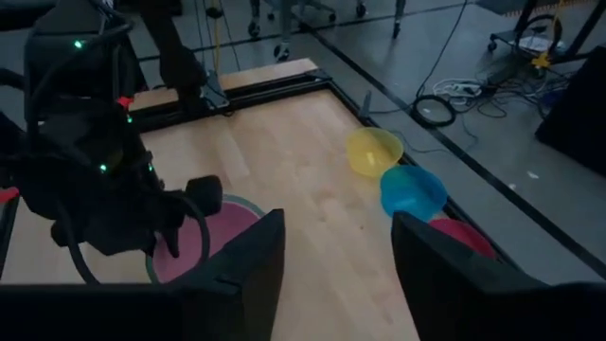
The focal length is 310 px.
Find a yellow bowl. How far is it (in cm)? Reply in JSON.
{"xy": [375, 147], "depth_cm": 68.3}
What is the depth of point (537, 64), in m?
2.231
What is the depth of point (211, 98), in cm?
78.7
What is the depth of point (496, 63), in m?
2.698
